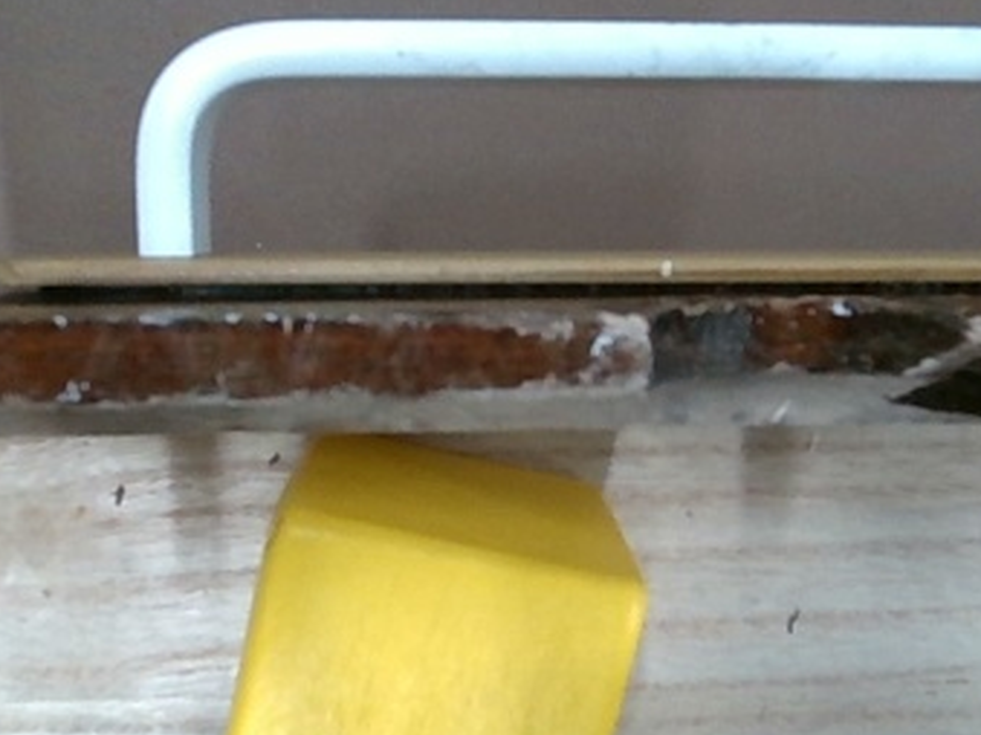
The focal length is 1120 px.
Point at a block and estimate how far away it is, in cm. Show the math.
Location: (429, 672)
Opposite edges: (244, 639), (618, 716)
Span in pixels = √((618 − 244)² + (716 − 639)²) = 382 px
Actual span ≈ 4.9 cm
Distance = focal length × actual span / span in pixels = 1120 × 4.9 / 382 = 14.4 cm
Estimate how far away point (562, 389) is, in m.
0.117
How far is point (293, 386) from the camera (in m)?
0.114
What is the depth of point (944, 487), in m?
0.193
